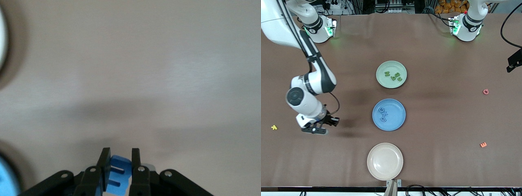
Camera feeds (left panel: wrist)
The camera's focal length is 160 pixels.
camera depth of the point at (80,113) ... 25 centimeters
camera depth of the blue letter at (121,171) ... 15 centimeters
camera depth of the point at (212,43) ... 23 centimeters
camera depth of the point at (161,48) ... 24 centimeters
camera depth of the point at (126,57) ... 24 centimeters
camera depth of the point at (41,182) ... 10 centimeters
